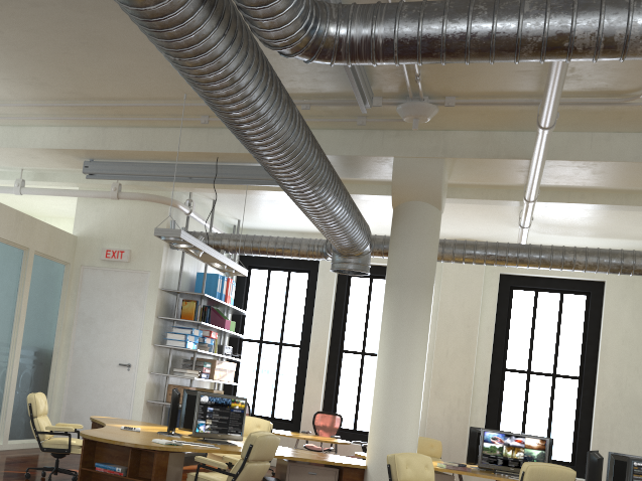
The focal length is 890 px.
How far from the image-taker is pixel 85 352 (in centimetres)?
1404

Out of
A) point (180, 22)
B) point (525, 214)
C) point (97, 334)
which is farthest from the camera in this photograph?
point (97, 334)

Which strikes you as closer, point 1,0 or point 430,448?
point 1,0

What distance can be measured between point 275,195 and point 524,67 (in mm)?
5790

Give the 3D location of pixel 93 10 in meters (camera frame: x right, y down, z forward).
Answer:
(-1.90, -1.98, 7.52)

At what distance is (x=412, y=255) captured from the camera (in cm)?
1052

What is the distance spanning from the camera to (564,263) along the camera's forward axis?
41.9 feet

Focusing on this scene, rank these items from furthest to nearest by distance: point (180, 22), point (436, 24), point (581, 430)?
1. point (581, 430)
2. point (436, 24)
3. point (180, 22)

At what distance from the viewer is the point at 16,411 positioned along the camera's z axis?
12.8 meters

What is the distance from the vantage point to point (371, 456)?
10260mm

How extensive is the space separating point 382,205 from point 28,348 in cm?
586

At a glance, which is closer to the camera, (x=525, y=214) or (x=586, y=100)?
(x=586, y=100)

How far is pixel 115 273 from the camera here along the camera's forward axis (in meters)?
14.2

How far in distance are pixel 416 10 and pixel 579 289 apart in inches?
485

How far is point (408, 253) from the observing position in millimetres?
10529

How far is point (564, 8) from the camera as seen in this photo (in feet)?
17.0

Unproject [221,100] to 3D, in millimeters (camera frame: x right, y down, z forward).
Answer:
(-660, -947, 6119)

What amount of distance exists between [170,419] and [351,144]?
3700mm

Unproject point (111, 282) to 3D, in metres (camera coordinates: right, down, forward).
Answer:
(-3.30, 0.66, 14.18)

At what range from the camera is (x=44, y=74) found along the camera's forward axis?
924 cm

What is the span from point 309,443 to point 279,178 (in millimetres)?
9556

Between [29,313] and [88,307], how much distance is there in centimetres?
129
